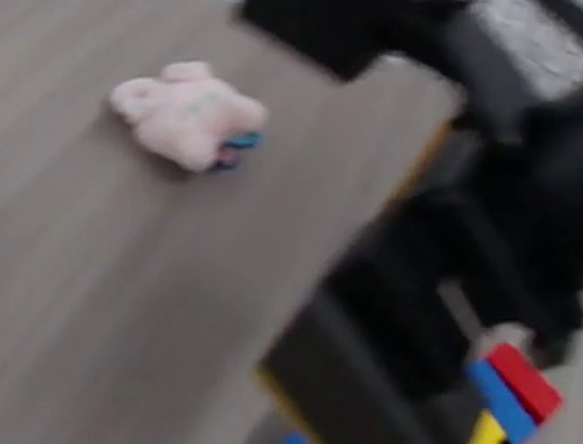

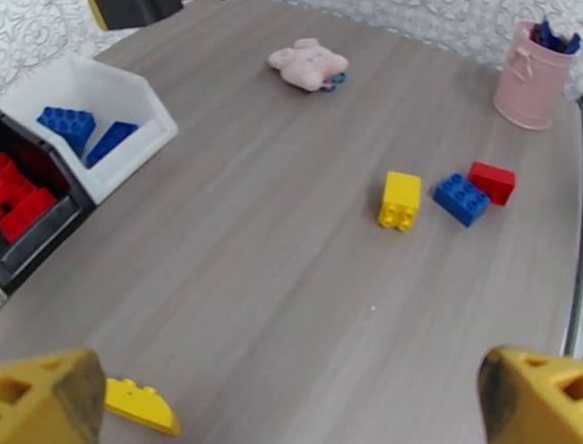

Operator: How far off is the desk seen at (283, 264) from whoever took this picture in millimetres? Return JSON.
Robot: {"value_mm": 362}
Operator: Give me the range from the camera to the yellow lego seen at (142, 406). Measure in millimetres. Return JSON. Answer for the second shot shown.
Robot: {"value_mm": 251}
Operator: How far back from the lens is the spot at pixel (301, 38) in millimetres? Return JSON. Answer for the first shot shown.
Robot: {"value_mm": 193}
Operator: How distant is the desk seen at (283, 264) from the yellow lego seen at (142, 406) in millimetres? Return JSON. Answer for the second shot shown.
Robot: {"value_mm": 168}
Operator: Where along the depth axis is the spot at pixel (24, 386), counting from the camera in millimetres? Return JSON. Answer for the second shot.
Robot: {"value_mm": 69}
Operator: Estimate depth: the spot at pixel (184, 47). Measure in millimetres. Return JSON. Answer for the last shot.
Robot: {"value_mm": 593}
